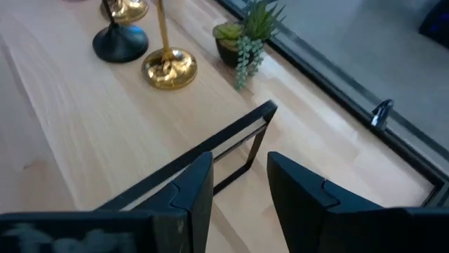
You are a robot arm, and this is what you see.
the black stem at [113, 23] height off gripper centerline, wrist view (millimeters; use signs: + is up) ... +74
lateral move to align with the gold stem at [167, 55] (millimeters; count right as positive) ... -76
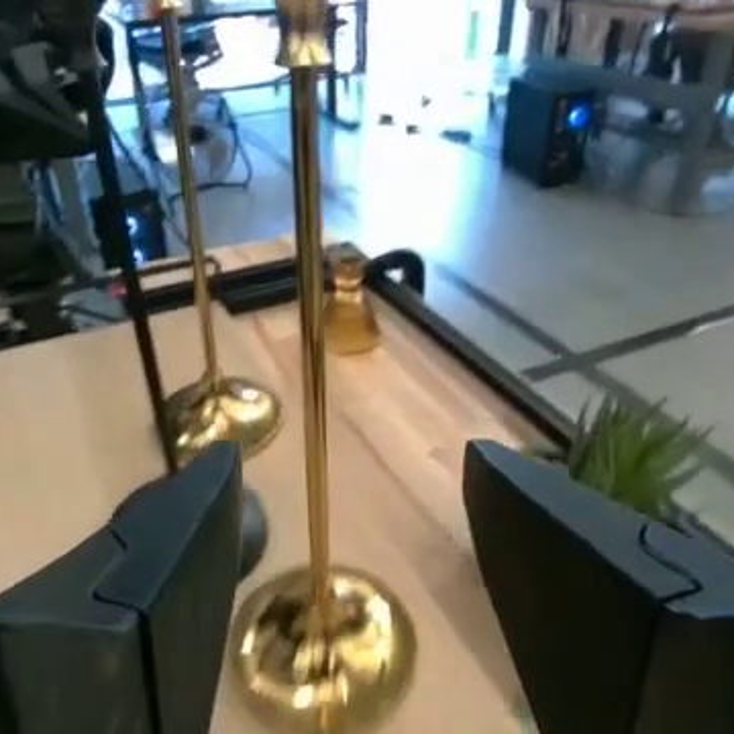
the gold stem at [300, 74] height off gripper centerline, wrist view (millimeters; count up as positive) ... +63
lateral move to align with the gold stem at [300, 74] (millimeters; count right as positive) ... -12
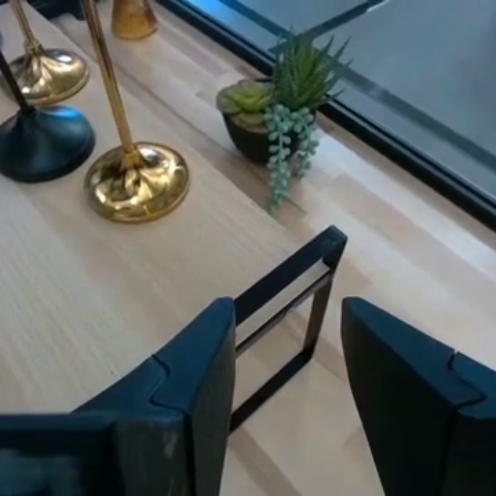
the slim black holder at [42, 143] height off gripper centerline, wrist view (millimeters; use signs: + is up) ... +15
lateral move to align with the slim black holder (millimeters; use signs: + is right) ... -149
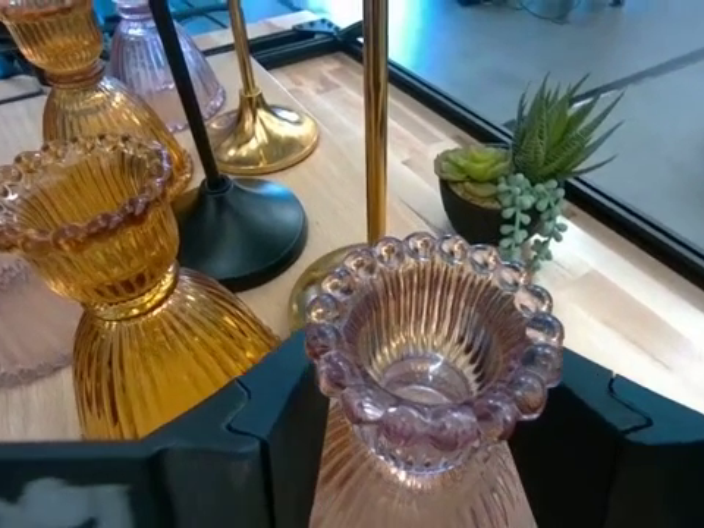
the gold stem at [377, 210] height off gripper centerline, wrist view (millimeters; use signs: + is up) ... +18
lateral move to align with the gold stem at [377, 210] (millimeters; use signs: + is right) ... -9
